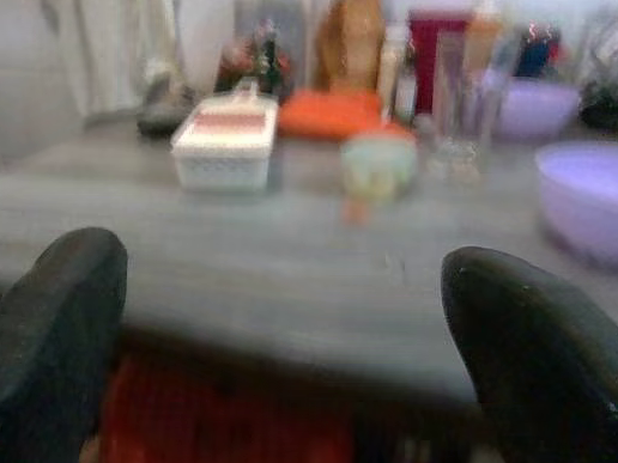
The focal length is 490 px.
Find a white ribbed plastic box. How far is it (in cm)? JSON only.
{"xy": [223, 142], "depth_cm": 47.5}
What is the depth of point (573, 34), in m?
0.747
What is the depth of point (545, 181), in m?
0.381
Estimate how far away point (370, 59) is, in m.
0.784
